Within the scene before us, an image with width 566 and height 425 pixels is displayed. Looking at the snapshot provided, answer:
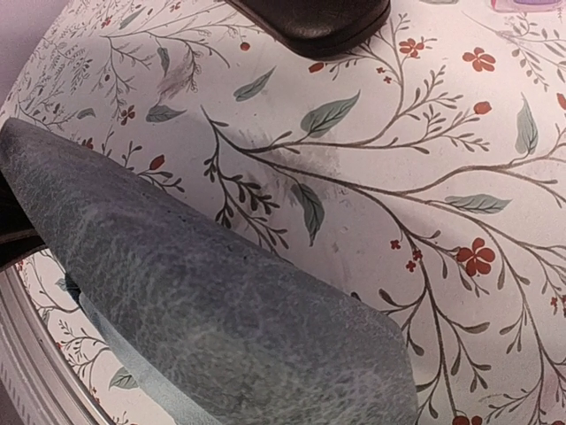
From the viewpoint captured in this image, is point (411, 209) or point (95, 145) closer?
point (411, 209)

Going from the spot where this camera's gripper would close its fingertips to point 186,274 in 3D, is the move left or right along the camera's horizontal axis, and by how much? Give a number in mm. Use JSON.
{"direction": "left", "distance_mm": 17}

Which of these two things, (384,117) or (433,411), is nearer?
(433,411)

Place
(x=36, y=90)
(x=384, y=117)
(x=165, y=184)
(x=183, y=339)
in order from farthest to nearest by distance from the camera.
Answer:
(x=36, y=90)
(x=165, y=184)
(x=384, y=117)
(x=183, y=339)

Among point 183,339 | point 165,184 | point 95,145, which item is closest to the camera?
point 183,339

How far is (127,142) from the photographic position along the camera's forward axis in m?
0.17

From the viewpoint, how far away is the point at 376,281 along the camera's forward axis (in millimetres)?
111

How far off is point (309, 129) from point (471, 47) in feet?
0.32

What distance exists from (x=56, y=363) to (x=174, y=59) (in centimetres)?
23.3

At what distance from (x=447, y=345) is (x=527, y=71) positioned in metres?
0.14

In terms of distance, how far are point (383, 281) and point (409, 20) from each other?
133 millimetres

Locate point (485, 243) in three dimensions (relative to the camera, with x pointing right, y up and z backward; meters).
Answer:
(0.079, -0.013, -0.100)

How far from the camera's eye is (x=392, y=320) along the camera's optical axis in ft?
0.34

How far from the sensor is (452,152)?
0.365ft

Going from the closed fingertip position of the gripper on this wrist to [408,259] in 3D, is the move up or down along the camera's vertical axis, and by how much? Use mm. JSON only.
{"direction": "up", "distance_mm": 33}

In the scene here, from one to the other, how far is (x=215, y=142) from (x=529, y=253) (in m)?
0.15

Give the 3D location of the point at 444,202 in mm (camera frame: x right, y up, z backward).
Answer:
(64, 3, -109)

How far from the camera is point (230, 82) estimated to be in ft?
0.51

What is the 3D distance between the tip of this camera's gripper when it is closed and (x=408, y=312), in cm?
4.9

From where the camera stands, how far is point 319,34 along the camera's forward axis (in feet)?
0.38

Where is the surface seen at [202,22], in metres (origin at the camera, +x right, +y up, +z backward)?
(-0.057, 0.131, -0.178)

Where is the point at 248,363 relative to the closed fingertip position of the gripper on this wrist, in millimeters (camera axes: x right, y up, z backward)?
(-6, 32, 56)

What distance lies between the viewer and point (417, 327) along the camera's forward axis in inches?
4.01

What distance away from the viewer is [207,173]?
5.73 inches

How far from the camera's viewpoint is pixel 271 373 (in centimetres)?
3.6

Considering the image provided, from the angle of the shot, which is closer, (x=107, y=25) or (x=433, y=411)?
(x=433, y=411)

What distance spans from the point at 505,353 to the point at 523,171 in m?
0.07
